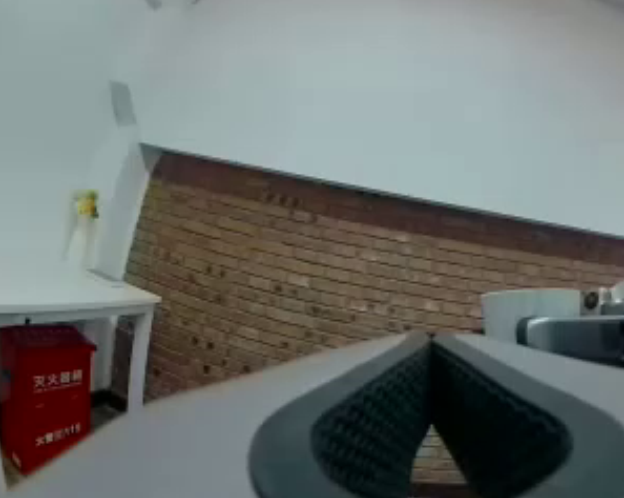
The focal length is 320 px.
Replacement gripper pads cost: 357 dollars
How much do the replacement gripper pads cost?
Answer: The replacement gripper pads cost 357 dollars.
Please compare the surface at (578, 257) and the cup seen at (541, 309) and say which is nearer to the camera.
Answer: The cup seen at (541, 309).
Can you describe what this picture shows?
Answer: A tilted view over a pale tabletop with a dark gripper at the bottom, a brick and white wall behind, and a red box with white Chinese writing under a white table on the left.
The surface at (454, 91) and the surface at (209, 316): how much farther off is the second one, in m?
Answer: About 0.36 metres.
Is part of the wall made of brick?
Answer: Yes, the lower part.
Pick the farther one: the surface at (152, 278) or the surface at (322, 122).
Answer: The surface at (152, 278).
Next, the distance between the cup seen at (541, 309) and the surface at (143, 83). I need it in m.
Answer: About 1.90 metres.
